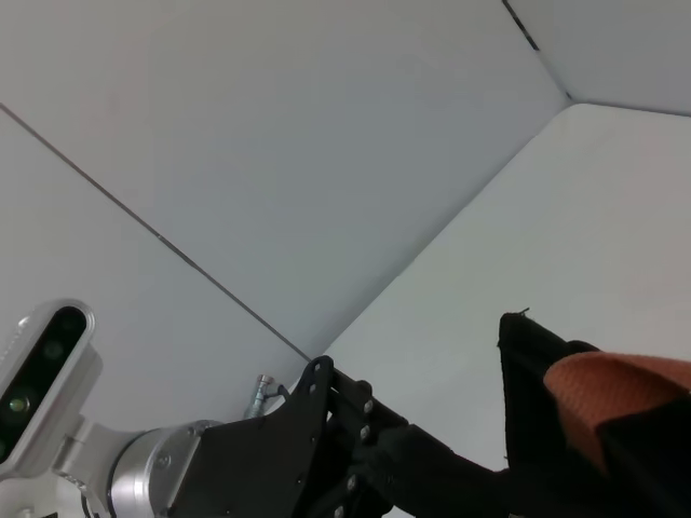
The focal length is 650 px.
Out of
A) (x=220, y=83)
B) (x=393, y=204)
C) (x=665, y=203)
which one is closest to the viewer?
(x=665, y=203)

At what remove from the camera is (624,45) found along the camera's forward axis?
0.613 meters

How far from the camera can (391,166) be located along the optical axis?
723mm

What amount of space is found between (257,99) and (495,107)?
0.277 m

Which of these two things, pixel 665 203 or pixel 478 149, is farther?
pixel 478 149

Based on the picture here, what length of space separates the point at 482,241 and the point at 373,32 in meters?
0.241

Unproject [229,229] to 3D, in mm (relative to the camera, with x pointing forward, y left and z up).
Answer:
(674, 127, 32)

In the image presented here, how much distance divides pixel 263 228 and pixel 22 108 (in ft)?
0.805

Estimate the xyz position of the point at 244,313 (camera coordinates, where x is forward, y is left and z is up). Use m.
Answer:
(0.708, 0.117, -0.057)

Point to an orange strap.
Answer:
(615, 390)

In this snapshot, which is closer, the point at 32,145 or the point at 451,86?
the point at 32,145

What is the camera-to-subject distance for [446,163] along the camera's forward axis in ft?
2.457

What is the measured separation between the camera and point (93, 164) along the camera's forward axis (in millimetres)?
609

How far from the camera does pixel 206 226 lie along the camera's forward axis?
665 millimetres

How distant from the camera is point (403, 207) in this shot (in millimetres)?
743

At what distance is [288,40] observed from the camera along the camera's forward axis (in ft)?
2.108

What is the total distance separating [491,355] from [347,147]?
0.925 ft

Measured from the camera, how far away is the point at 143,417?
70.1 centimetres
